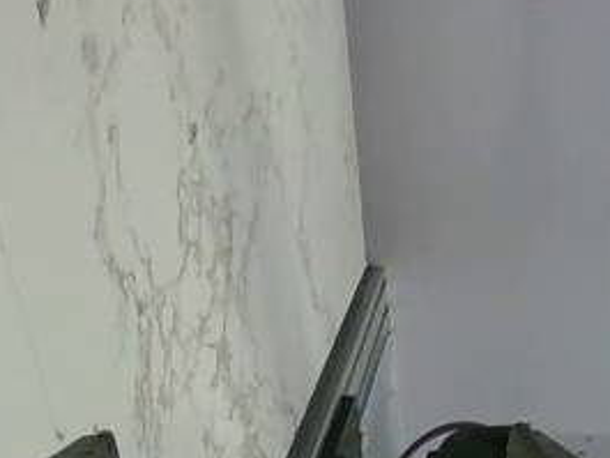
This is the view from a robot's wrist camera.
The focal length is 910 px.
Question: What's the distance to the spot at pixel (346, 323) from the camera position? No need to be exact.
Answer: 78 centimetres

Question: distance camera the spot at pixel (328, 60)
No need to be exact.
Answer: 69 centimetres

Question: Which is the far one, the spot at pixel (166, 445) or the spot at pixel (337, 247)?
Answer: the spot at pixel (337, 247)

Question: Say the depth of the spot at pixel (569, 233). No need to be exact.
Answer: 84 centimetres

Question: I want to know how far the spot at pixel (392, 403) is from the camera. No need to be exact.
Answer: 92 centimetres

